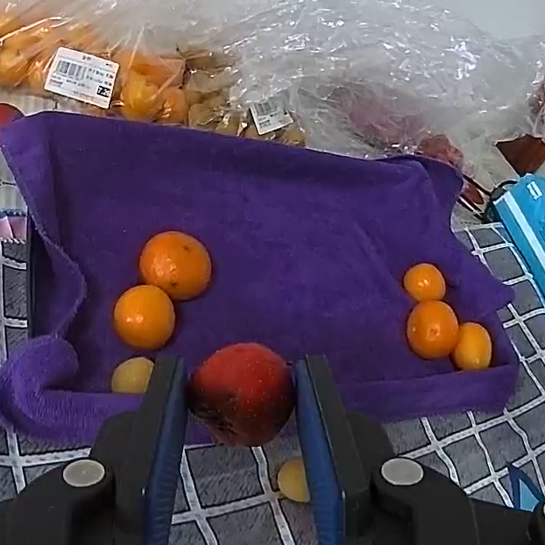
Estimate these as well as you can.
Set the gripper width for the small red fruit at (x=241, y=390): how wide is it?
23 mm.
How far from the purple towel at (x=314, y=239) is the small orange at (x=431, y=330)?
111 mm.
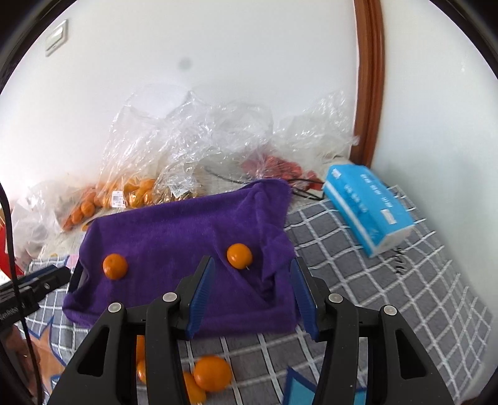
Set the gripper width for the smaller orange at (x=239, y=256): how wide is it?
30 mm.
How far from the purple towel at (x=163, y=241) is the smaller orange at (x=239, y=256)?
140 mm.
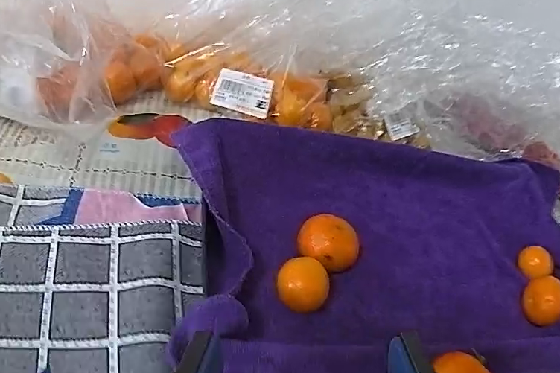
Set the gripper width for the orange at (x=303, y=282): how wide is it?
32 mm.
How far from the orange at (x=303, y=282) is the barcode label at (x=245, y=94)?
217 mm.
